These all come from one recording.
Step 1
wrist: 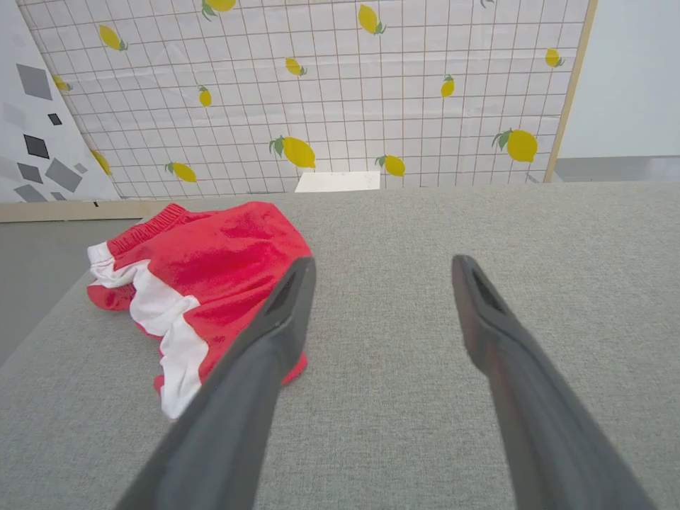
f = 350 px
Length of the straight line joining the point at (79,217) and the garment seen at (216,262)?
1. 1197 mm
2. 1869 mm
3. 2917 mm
1. 1197 mm

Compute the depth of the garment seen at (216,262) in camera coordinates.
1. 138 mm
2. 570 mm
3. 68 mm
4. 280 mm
4. 280 mm

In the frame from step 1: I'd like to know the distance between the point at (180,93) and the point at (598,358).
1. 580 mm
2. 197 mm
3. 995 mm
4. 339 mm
3. 995 mm

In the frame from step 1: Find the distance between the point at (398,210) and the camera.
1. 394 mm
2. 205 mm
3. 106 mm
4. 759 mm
1. 394 mm

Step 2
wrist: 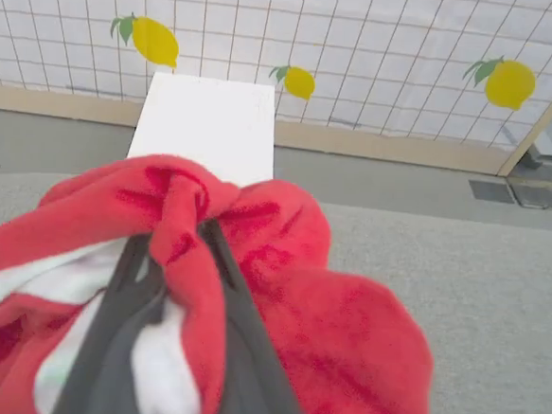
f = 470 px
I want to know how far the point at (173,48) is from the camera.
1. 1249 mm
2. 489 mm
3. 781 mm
3. 781 mm

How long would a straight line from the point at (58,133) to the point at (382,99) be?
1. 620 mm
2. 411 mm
1. 620 mm

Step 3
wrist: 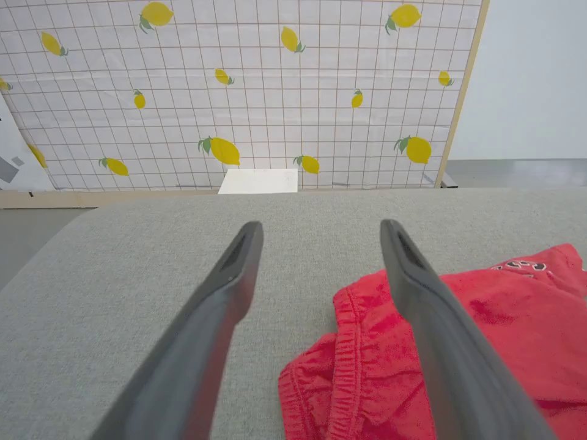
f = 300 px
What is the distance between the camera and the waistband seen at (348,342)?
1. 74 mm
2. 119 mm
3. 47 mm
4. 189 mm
4. 189 mm

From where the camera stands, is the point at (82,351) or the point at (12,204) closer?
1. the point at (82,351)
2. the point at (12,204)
1. the point at (82,351)

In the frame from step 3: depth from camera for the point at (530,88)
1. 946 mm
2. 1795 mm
1. 946 mm

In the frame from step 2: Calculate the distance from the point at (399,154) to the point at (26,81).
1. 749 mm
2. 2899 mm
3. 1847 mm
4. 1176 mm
1. 749 mm

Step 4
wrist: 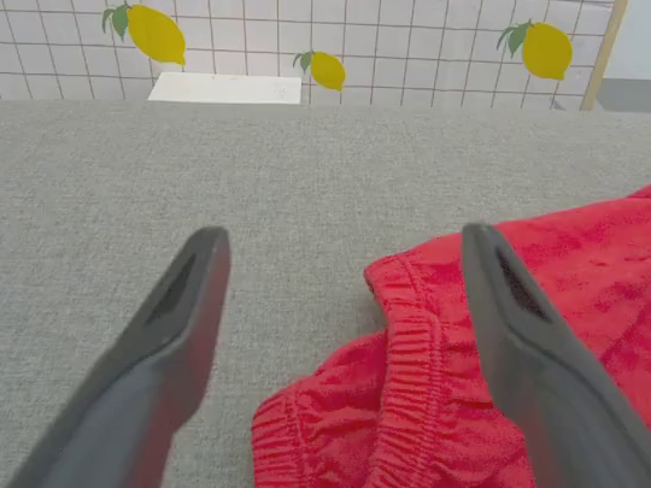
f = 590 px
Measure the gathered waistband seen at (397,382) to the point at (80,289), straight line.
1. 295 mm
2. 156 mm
2. 156 mm

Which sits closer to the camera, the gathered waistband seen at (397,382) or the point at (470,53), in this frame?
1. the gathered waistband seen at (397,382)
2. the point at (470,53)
1. the gathered waistband seen at (397,382)

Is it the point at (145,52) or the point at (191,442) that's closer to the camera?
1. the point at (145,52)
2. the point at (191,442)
2. the point at (191,442)

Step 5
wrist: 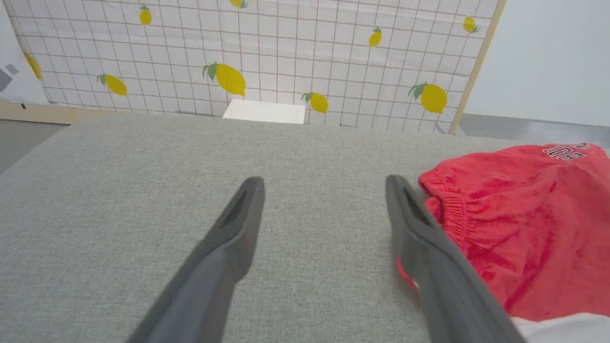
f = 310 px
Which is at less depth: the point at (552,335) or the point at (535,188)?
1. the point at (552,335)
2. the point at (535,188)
1. the point at (552,335)

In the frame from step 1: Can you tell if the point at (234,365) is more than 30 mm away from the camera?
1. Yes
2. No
1. Yes

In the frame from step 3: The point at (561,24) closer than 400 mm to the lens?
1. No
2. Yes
1. No

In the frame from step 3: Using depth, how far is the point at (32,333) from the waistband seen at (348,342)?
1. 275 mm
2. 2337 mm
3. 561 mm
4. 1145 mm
1. 275 mm

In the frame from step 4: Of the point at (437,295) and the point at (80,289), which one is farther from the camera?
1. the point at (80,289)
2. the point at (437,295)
1. the point at (80,289)

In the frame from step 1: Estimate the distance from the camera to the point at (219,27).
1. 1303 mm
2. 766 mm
2. 766 mm

